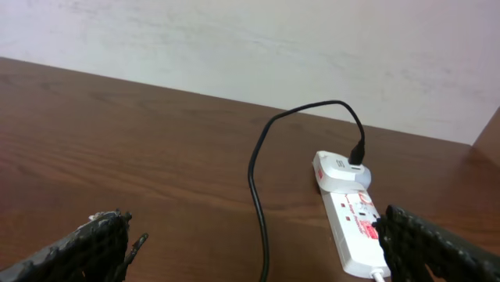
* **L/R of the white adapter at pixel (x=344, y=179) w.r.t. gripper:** right
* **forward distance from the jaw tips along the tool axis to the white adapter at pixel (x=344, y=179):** 20.9 cm
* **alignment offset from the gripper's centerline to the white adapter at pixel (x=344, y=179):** right by 12.6 cm / down by 11.4 cm
